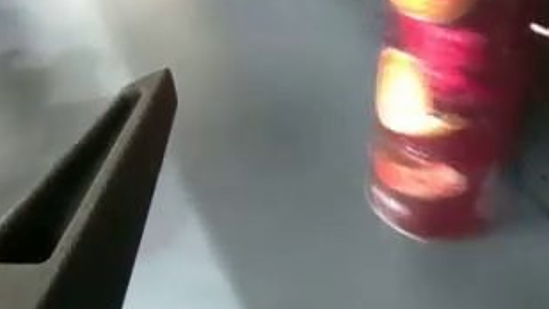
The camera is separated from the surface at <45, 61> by 0.410 meters.
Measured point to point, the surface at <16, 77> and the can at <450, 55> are 0.311 meters apart.
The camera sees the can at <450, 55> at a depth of 0.188 meters.
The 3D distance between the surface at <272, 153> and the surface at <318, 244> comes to 0.065 meters.
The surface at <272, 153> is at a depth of 0.339 meters.
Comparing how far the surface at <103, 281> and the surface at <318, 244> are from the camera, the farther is the surface at <318, 244>.
